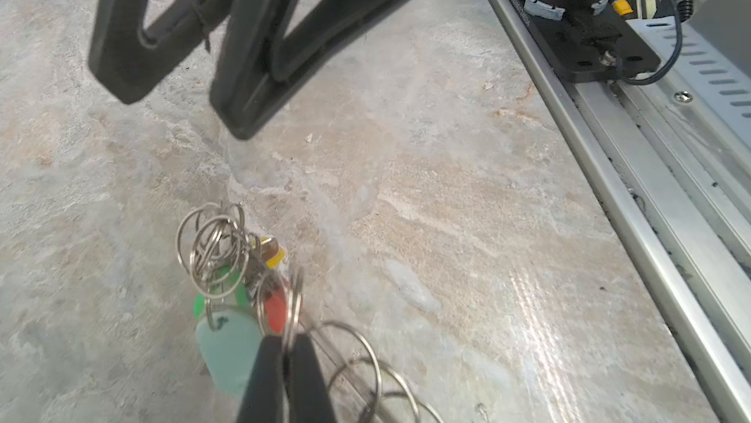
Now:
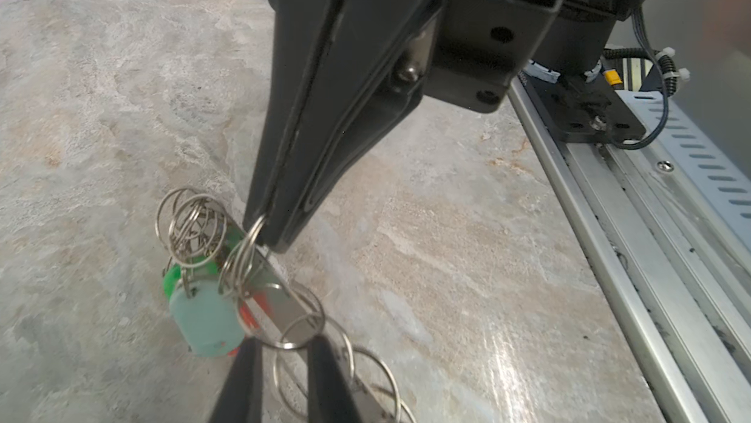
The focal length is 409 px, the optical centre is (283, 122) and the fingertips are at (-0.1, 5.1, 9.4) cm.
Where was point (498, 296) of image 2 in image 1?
[508, 254]
